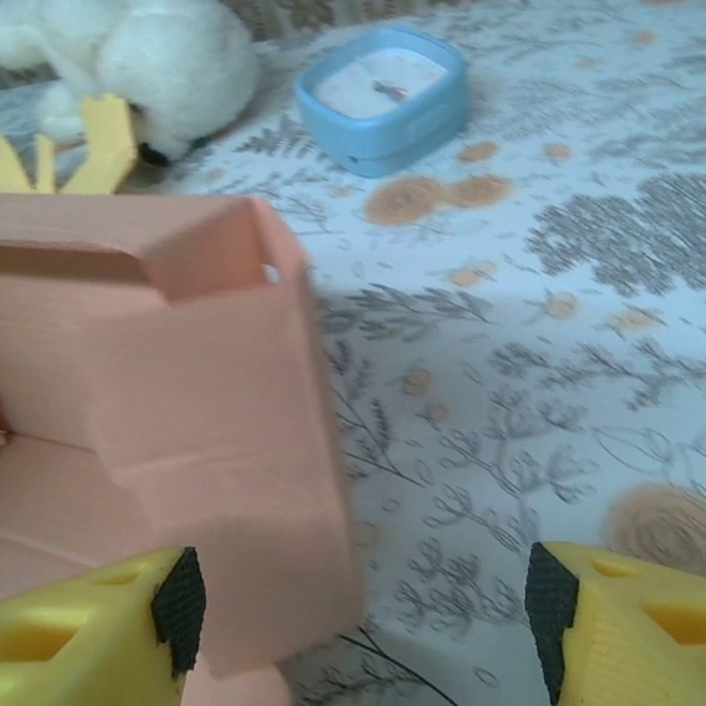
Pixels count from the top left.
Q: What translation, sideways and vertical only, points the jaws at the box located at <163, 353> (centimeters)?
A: left: 3.4 centimeters / up: 3.1 centimeters
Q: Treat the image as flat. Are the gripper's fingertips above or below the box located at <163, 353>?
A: below
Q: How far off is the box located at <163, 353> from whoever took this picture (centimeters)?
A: approx. 9.6 centimeters
